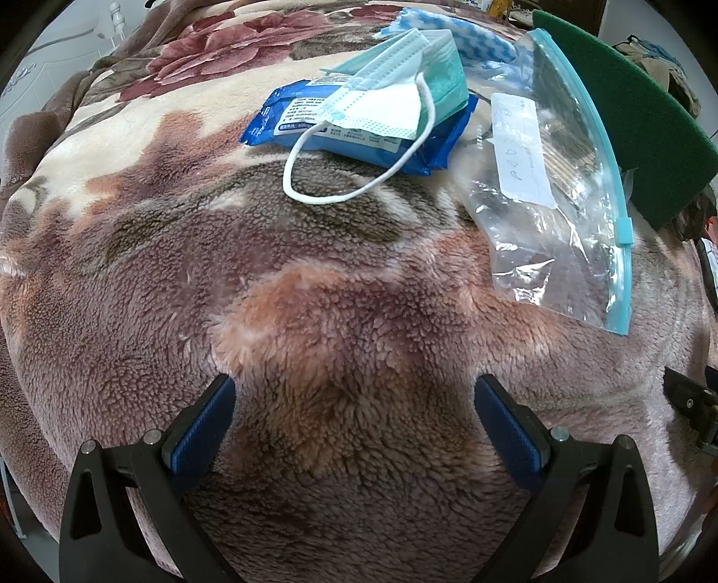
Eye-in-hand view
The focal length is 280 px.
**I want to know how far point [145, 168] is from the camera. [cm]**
13.6

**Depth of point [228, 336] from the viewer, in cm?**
9.1

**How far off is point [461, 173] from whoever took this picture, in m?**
0.115

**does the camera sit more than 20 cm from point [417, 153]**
no

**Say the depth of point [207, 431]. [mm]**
68

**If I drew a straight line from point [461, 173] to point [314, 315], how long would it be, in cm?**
9.4

